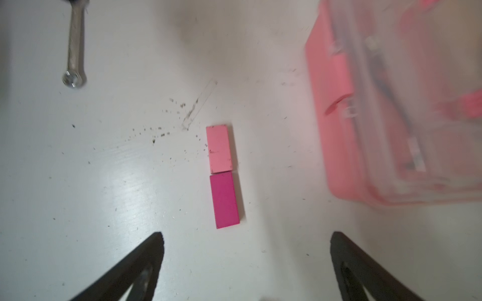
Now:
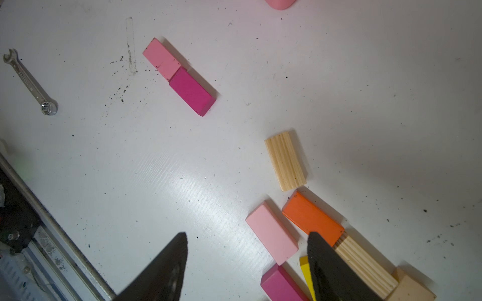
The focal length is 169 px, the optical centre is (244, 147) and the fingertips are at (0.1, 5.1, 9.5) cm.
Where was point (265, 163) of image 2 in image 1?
out of view
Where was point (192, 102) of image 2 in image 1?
[219, 212]
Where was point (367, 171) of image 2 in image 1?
out of view
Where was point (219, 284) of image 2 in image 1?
out of view
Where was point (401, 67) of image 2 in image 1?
out of view
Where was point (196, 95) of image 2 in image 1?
[226, 208]
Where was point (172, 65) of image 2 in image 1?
[224, 163]
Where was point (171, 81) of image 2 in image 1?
[214, 175]
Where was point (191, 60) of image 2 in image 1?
[240, 165]
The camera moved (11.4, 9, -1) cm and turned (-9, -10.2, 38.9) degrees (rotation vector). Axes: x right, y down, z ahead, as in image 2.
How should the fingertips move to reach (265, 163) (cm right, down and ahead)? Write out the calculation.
Match in image 1: out of view, so can't triangulate
Estimated depth ≈ 21.2 cm
Right of the camera = (x − centre x) × depth / focal length = (265 − 244) × 21.2 / 169 = 2.6 cm
Down from the camera = (y − centre y) × depth / focal length = (163 − 147) × 21.2 / 169 = 2.0 cm
Offset = (right, down, depth) − fingertips = (2.6, 2.0, 21.2) − (0.1, 5.1, 9.5) = (2.5, -3.1, 11.7) cm
Is that point where the fingertips would close? no
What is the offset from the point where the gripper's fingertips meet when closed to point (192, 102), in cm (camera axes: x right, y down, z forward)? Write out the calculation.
Match in image 1: (219, 212)
Lens distortion: small
With the camera's turn undone = (219, 212) rotated by (9, 10.2, -38.9) degrees = (284, 177)
Disparity in x = 284 − 192 = 92 px
Pixels from centre = 284 − 244 = 40 px
Depth = (focal length × move right − pixels from centre × move ahead) / disparity = (169 × 11.4 − 40 × (-1)) / 92 = (1926.6 − (-40)) / 92 = 1966.6 / 92 = 21.4 cm
Right of the camera ≈ -6.6 cm
Down from the camera ≈ -5.4 cm
Offset = (right, down, depth) − fingertips = (-6.6, -5.4, 21.4) − (0.1, 5.1, 9.5) = (-6.7, -10.5, 11.9) cm
Is that point where the fingertips would close? no
